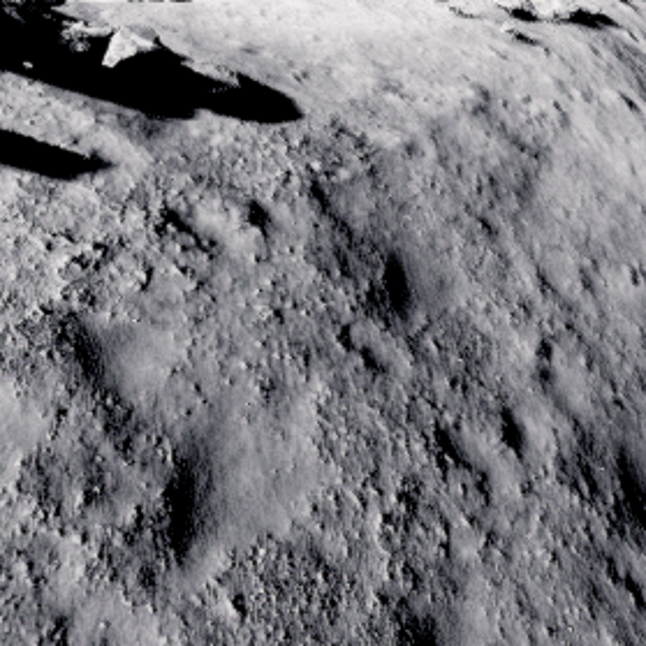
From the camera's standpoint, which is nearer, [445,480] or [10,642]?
[10,642]

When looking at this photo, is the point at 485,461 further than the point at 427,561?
Yes

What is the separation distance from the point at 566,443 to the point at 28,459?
6169mm

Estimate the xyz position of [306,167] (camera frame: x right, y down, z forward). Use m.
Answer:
(-0.18, -2.28, 10.77)

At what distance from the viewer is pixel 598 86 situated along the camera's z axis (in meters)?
18.7

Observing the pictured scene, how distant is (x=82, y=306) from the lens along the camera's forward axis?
7.71 metres

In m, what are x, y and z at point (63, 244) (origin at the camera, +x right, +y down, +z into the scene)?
(-2.61, -0.87, 8.26)

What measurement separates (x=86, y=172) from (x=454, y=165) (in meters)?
6.12

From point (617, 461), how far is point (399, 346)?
3417 millimetres

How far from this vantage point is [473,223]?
11.6 m

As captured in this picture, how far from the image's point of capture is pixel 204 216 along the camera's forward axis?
919 centimetres

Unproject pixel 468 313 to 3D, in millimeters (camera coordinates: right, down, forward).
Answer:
(2070, -142, 10178)

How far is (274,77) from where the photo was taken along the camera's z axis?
13.4 metres

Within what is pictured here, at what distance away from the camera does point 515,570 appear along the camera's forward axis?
7.96 m

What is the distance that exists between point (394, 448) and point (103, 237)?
3.89m

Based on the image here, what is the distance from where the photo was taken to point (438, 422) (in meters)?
8.70

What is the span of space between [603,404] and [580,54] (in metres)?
13.8

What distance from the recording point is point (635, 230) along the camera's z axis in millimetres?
14003

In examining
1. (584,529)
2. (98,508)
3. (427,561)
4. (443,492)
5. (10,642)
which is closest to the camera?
(10,642)

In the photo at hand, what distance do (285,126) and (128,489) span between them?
673 centimetres

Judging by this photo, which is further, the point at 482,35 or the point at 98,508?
the point at 482,35

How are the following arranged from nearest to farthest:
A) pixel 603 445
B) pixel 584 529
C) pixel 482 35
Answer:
pixel 584 529 → pixel 603 445 → pixel 482 35

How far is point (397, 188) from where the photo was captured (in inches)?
445
